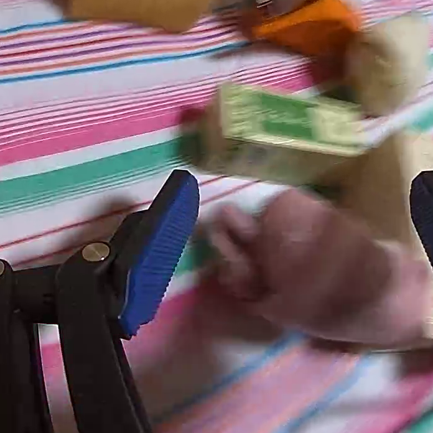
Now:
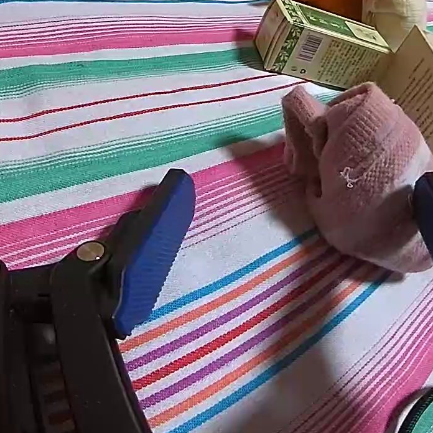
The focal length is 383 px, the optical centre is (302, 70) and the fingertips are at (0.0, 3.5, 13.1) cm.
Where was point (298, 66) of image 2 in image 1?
[246, 169]
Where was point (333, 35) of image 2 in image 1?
[288, 144]
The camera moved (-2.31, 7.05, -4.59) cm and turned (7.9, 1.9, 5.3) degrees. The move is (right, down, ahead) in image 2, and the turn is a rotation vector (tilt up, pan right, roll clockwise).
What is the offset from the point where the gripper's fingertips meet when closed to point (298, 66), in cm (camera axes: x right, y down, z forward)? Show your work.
In image 1: (246, 169)
Lens distortion: small
Without the rotation = (246, 169) rotated by (-7.9, -1.9, -5.3) degrees = (242, 234)
Disparity in y = 234 − 66 = 168 px
Pixels from centre = 234 − 70 = 164 px
Depth = (focal length × move down − pixels from centre × move ahead) ÷ disparity = (383 × 7.05 − 164 × (-4.59)) ÷ 168 = (2700.15 − (-752.76)) ÷ 168 = 3452.91 ÷ 168 = 20.6 cm
Right of the camera = (x − centre x) × depth ÷ focal length = (298 − 302) × 20.6 ÷ 383 = -0.2 cm
Down from the camera = (y − centre y) × depth ÷ focal length = (66 − 70) × 20.6 ÷ 383 = -0.2 cm
From the fingertips = (right, down, depth) − fingertips = (-0.2, -0.2, 20.6) − (0.0, 3.5, 13.1) = (-0.2, -3.7, 7.5) cm
Would the fingertips close on that exact spot? no
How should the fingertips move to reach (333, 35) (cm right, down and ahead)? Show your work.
In image 1: (288, 144)
Lens distortion: small
Without the rotation = (288, 144) rotated by (-7.9, -1.9, -5.3) degrees = (284, 202)
Disparity in y = 202 − 35 = 167 px
Pixels from centre = 202 − 70 = 132 px
Depth = (focal length × move down − pixels from centre × move ahead) ÷ disparity = (383 × 7.05 − 132 × (-4.59)) ÷ 167 = (2700.15 − (-605.88)) ÷ 167 = 3306.03 ÷ 167 = 19.8 cm
Right of the camera = (x − centre x) × depth ÷ focal length = (333 − 302) × 19.8 ÷ 383 = 1.6 cm
Down from the camera = (y − centre y) × depth ÷ focal length = (35 − 70) × 19.8 ÷ 383 = -1.8 cm
From the fingertips = (right, down, depth) − fingertips = (1.6, -1.8, 19.8) − (0.0, 3.5, 13.1) = (1.6, -5.3, 6.7) cm
Would the fingertips close on that exact spot? no
